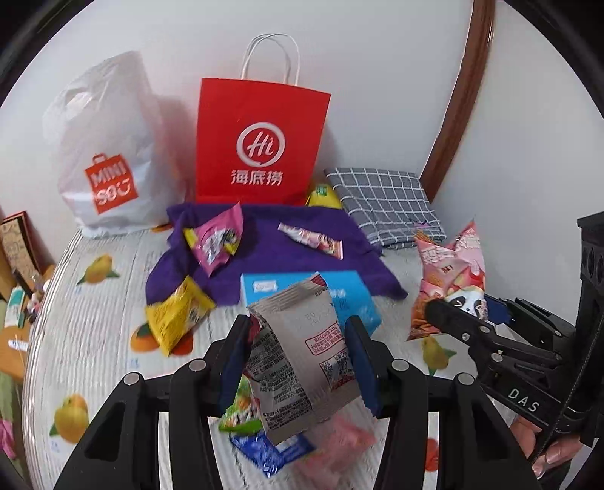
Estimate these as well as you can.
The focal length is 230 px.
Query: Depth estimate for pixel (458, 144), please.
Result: From the look of it, pixel (458, 144) is 21.2 inches from the camera.
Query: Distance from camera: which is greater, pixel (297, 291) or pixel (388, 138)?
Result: Between pixel (297, 291) and pixel (388, 138), the object deeper in the scene is pixel (388, 138).
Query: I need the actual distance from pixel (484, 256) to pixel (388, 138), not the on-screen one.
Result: The direct distance between pixel (484, 256) and pixel (388, 138) works out to 17.6 inches.
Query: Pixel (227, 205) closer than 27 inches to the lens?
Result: Yes
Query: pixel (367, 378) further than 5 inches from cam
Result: No
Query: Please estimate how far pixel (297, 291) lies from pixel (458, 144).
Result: A straight line from pixel (297, 291) to pixel (458, 144) would be 30.3 inches long.
